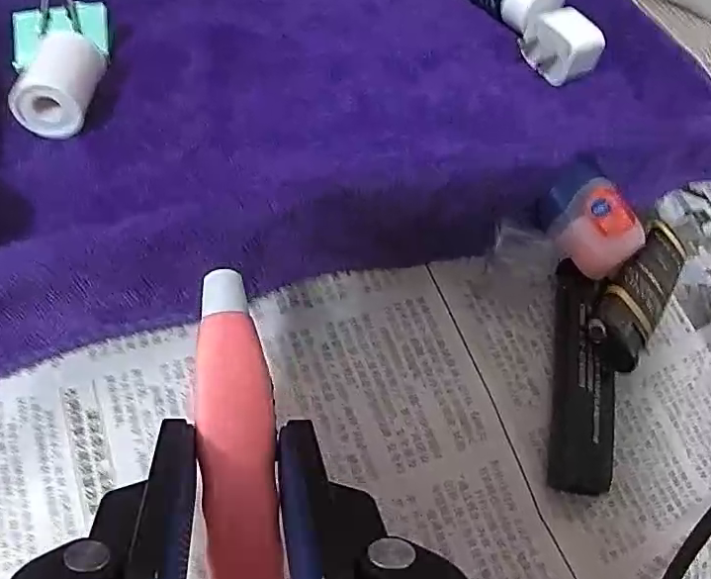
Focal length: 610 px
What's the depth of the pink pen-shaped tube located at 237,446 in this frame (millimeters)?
Approximately 111 millimeters.
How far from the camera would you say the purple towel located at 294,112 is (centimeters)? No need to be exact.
Approximately 23 centimeters.
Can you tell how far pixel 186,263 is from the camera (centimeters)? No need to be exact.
Approximately 16 centimeters.
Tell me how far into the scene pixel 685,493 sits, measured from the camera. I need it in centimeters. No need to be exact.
Approximately 17 centimeters.
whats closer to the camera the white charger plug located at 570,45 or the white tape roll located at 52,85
The white tape roll.
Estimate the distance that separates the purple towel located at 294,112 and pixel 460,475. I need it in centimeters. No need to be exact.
Approximately 15 centimeters.
